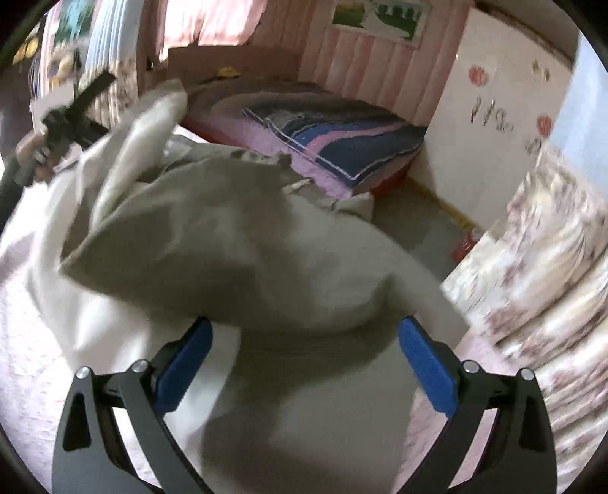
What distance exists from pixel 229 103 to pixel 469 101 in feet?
6.64

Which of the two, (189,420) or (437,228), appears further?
(437,228)

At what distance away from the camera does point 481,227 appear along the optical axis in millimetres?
1847

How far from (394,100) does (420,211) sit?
60.71 inches

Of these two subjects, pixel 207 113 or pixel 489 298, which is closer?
pixel 489 298

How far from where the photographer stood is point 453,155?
174.8cm

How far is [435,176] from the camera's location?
6.467 feet

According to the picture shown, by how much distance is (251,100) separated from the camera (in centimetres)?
143.0

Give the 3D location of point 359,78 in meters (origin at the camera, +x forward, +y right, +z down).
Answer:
(2.370, 0.706, -2.211)

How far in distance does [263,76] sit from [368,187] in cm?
229.3

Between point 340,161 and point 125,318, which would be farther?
point 340,161

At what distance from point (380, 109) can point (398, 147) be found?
1427 millimetres

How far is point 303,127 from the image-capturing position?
45.83 inches

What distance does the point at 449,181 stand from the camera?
1896 mm

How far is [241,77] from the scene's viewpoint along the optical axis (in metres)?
2.02

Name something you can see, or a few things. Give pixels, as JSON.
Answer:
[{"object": "floral blanket", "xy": [539, 274]}]

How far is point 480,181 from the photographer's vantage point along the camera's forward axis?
1673 millimetres

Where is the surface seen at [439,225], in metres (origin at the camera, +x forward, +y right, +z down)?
(1.814, 1.190, -0.208)
